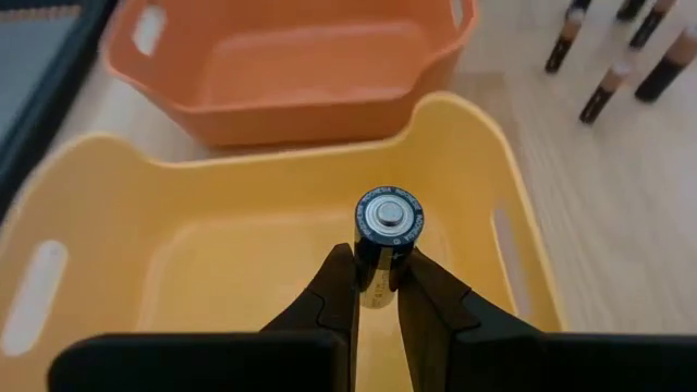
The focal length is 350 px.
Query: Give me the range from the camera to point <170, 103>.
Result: 19.8 cm
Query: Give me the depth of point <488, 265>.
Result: 14.9 cm
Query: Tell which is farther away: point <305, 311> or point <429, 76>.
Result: point <429, 76>
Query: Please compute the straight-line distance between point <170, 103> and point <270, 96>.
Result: 8.4 cm
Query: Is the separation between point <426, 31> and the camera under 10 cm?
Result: no
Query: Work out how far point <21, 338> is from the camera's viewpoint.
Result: 13.8 cm
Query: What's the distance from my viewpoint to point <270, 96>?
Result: 26.7 cm
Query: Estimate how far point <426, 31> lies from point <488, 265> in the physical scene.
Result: 20.1 cm
